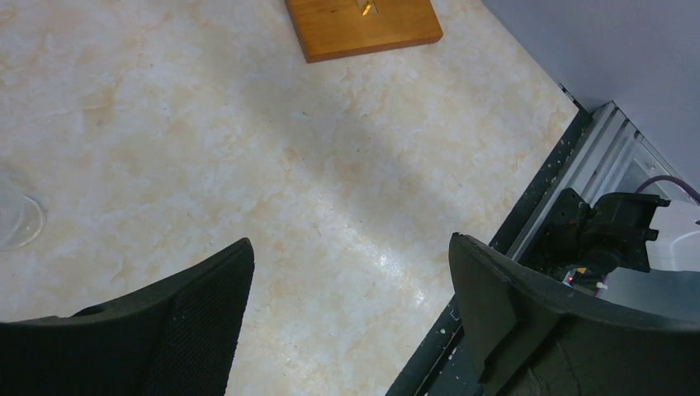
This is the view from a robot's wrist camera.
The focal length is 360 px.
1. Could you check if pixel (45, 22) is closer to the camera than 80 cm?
yes
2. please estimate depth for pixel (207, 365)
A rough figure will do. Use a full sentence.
From where the picture was taken, pixel (207, 365) is about 10 cm away.
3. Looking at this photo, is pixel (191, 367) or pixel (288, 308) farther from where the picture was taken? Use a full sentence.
Of pixel (191, 367) and pixel (288, 308), the one sitting further away is pixel (288, 308).
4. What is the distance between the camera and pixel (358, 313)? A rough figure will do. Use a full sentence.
The depth at pixel (358, 313) is 42 cm.
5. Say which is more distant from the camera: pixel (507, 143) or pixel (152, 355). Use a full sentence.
In terms of distance to the camera, between pixel (507, 143) and pixel (152, 355) the larger belongs to pixel (507, 143).
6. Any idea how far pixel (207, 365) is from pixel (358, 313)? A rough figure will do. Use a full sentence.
Pixel (207, 365) and pixel (358, 313) are 34 cm apart.
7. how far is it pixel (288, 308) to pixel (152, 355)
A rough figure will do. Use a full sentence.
Pixel (152, 355) lies at a distance from pixel (288, 308) of about 34 cm.
